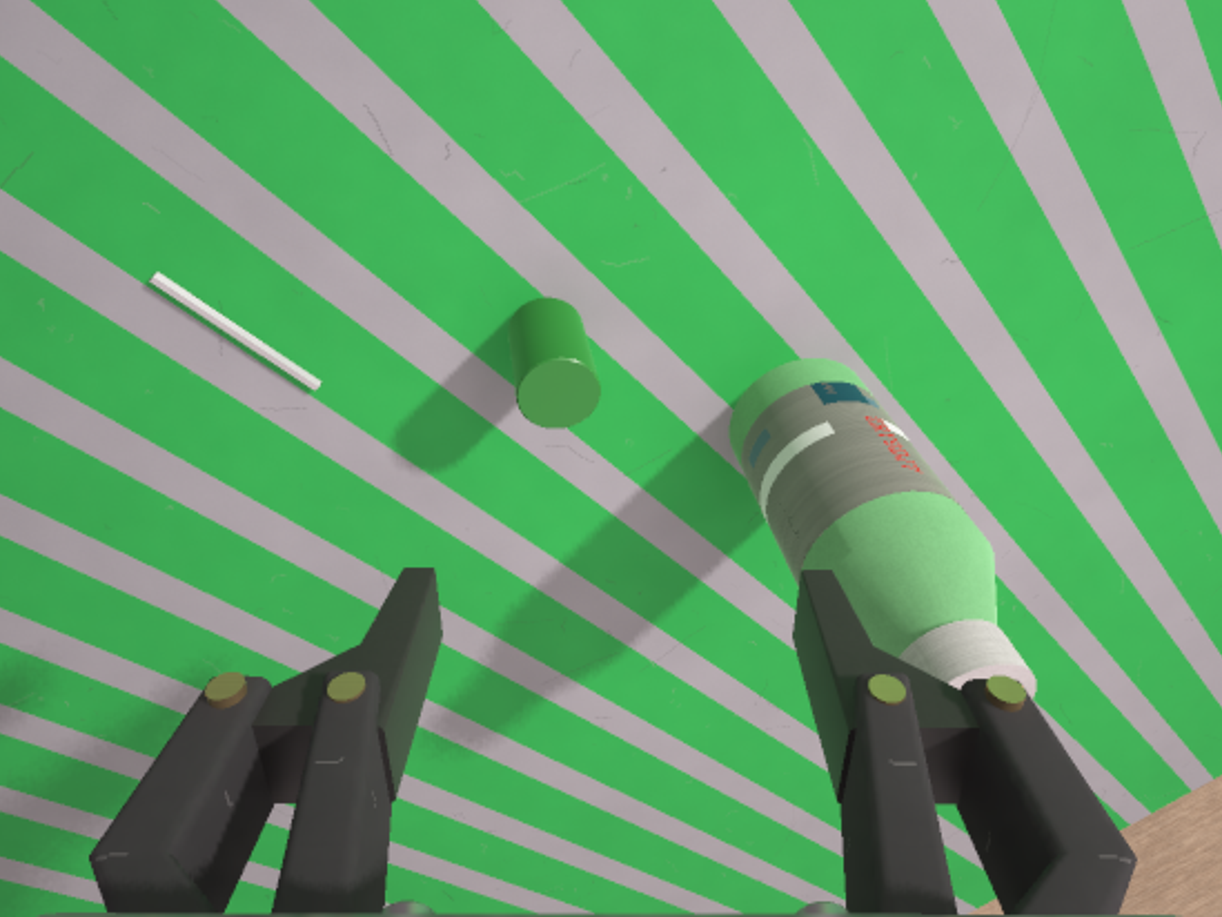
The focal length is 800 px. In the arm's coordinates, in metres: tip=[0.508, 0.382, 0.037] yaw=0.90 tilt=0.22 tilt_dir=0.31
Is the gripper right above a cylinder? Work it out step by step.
Cylinder: at (553, 363)
Going straight down, the gripper lands at: (542, 266)
Error right in the image ≈ -0.001 m
Error up in the image ≈ -0.012 m
Image right, in the arm's axes = (cos(yaw), sin(yaw)) = (cos(0.90), sin(0.90)) = (0.622, 0.783)
Image up, in the arm's axes = (-sin(yaw), cos(yaw)) = (-0.783, 0.622)
Move = error right * image right + error up * image up = -0.001 * (0.622, 0.783) + (-0.012) * (-0.783, 0.622) = (0.009, -0.008) m
Goal = tip + move = (0.508, 0.382) + (0.009, -0.008) = (0.517, 0.374) m
Length of the move = sqrt(0.009^2 + (-0.008)^2) = 0.012 m
Lined up (within 0.02 m)? 0.012 < 0.02, so yes
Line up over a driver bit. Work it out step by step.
Driver bit: at (234, 330)
Going straight down, the gripper lands at: (542, 266)
Error right in the image ≈ -0.088 m
Error up in the image ≈ -0.012 m
Image right, in the arm's axes = (cos(yaw), sin(yaw)) = (cos(0.90), sin(0.90)) = (0.622, 0.783)
Image up, in the arm's axes = (-sin(yaw), cos(yaw)) = (-0.783, 0.622)
Move = error right * image right + error up * image up = -0.088 * (0.622, 0.783) + (-0.012) * (-0.783, 0.622) = (-0.045, -0.076) m
Goal = tip + move = (0.508, 0.382) + (-0.045, -0.076) = (0.463, 0.306) m
Length of the move = sqrt((-0.045)^2 + (-0.076)^2) = 0.088 m
Lined up before moving (within 0.02 m)? 0.088 >= 0.02, so no
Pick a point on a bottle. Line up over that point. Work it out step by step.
Bottle: at (871, 519)
Going straight down, the gripper lands at: (542, 266)
Error right in the image ≈ 0.078 m
Error up in the image ≈ -0.043 m
Image right, in the arm's axes = (cos(yaw), sin(yaw)) = (cos(0.90), sin(0.90)) = (0.622, 0.783)
Image up, in the arm's axes = (-sin(yaw), cos(yaw)) = (-0.783, 0.622)
Move = error right * image right + error up * image up = 0.078 * (0.622, 0.783) + (-0.043) * (-0.783, 0.622) = (0.082, 0.034) m
Goal = tip + move = (0.508, 0.382) + (0.082, 0.034) = (0.590, 0.416) m
Length of the move = sqrt(0.082^2 + 0.034^2) = 0.089 m
Lined up before moving (within 0.02 m)? 0.089 >= 0.02, so no
